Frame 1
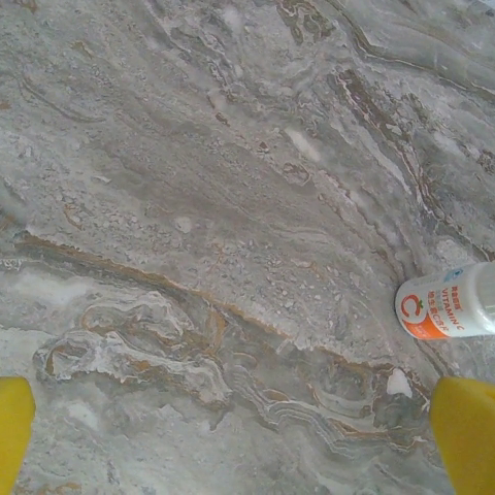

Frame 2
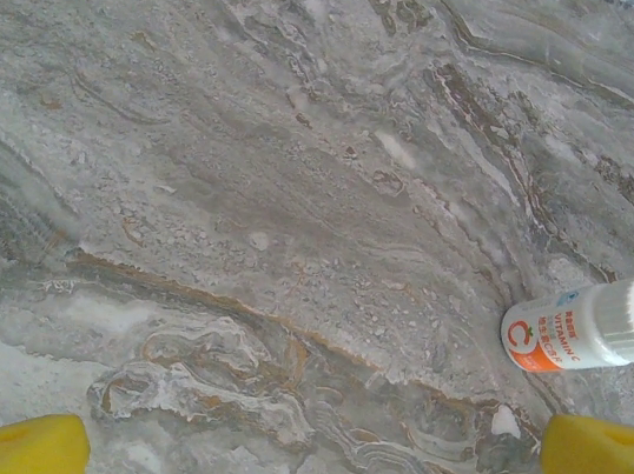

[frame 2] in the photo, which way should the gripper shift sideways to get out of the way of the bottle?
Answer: Left
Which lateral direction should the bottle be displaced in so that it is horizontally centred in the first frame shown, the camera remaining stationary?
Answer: Left
